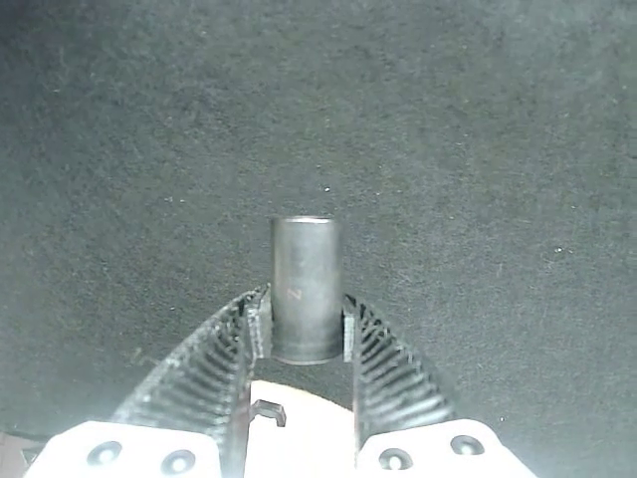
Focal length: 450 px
the dark cylindrical metal sleeve at x=306, y=243 major axis length	3.9 cm
the dark cylindrical metal sleeve at x=306, y=243 real width	1.9 cm
